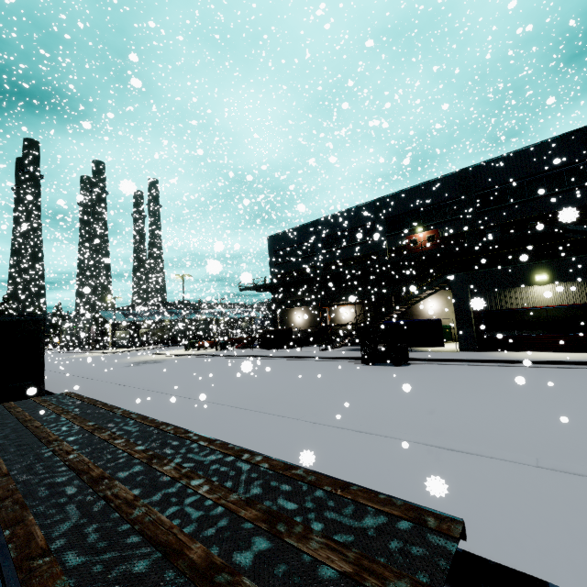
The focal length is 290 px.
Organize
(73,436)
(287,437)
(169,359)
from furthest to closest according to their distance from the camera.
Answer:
(169,359) > (287,437) > (73,436)

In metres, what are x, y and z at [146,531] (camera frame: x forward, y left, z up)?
(2.21, 1.11, -1.79)

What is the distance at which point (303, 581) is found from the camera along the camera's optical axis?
5.57 feet

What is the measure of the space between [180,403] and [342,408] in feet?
19.4

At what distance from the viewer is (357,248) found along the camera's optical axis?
29859 millimetres

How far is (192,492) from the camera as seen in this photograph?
2732mm

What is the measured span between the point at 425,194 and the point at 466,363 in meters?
18.6

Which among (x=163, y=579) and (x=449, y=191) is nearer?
(x=163, y=579)

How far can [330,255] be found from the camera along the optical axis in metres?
34.8

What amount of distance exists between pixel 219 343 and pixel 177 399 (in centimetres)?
2404

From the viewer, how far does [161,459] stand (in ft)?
11.3

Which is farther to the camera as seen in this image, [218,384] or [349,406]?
[218,384]

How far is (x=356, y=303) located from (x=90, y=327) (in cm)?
6041

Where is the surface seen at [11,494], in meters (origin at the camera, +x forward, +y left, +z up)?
(2.90, 2.79, -1.99)

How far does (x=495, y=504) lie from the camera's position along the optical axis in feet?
12.8

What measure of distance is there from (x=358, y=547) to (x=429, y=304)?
1119 inches

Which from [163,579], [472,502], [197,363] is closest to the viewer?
[163,579]

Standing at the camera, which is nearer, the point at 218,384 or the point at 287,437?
the point at 287,437

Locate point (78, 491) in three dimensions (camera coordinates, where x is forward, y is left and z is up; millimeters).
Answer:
(2902, 2127, -1955)

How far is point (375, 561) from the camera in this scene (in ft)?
5.85

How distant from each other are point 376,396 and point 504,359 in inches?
330

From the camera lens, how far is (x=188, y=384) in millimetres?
15812

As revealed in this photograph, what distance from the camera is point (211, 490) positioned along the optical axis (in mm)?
2711
